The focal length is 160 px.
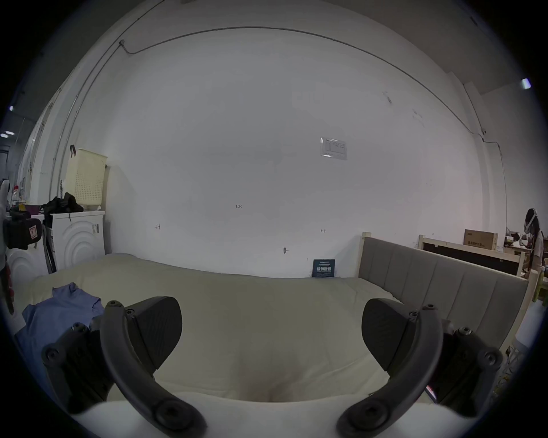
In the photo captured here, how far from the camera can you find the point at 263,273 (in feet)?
3.70

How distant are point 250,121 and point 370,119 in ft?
3.60

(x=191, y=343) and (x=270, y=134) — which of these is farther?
(x=270, y=134)

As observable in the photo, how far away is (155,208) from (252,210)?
77.4cm

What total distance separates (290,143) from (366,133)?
2.388 feet

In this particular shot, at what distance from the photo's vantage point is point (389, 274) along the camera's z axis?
747 millimetres

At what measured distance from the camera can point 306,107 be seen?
43.20 inches

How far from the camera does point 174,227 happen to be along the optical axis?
1.06m

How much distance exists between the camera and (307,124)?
110.7 centimetres

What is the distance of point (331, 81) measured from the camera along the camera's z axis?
1.10 meters

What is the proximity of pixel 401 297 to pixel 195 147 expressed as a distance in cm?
161.1

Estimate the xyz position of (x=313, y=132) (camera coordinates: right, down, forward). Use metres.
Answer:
(0.306, -0.668, 1.115)

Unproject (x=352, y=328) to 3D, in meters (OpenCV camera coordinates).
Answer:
(0.310, 0.432, 0.500)

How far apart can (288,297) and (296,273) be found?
1.193 ft

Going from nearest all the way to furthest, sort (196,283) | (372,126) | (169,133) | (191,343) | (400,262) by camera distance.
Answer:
(191,343) → (400,262) → (196,283) → (169,133) → (372,126)

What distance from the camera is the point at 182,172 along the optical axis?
1.05m

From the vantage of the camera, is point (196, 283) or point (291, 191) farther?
point (291, 191)

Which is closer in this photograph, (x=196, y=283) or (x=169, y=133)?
(x=196, y=283)

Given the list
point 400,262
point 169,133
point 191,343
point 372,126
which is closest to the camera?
point 191,343

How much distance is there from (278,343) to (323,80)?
187.9cm

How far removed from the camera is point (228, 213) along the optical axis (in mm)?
1092

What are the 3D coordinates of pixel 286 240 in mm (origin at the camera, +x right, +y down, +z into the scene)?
(89, 148, 1135)

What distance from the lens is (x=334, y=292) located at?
851mm
